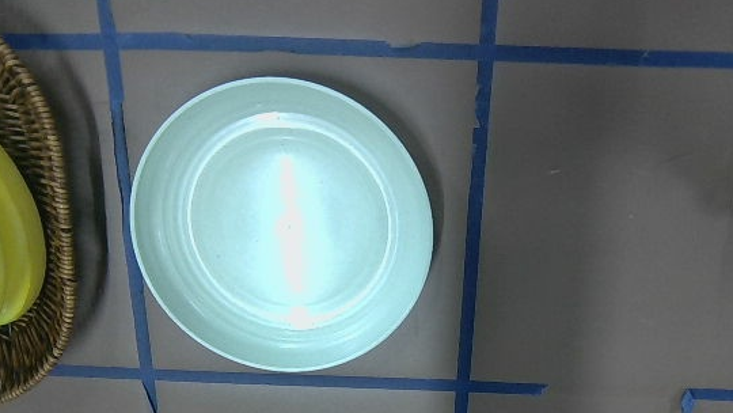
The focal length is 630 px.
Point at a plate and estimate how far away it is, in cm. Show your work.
Location: (281, 209)
Opposite edges: (130, 224), (430, 224)
Apparent size = 430 − 130 = 300 px
Physical size ≈ 19.6 cm
Depth = focal length × physical size ÷ apparent size = 630 × 19.6 ÷ 300 = 41.2 cm
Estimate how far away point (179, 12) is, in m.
0.394
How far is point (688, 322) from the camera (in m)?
0.458
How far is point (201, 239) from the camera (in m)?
0.434
